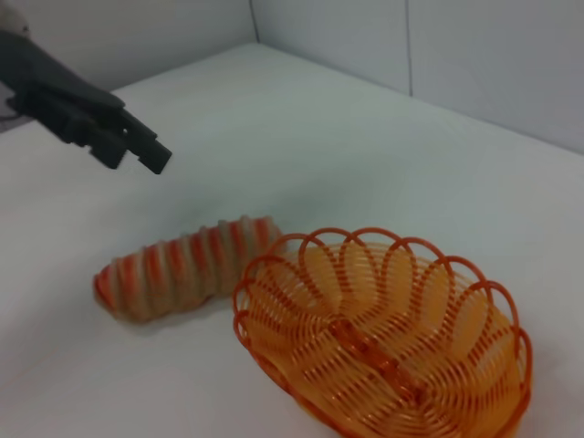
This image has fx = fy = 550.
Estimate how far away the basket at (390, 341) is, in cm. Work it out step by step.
Physical size ≈ 19.5 cm
Opposite edges: (236, 333), (525, 333)
Size in the image = 525 - 236 = 289 px
Depth = focal length · physical size / size in the image = 550 · 19.5 / 289 = 37.1 cm
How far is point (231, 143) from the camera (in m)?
0.699
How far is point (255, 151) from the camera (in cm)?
67.1
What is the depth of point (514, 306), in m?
0.380
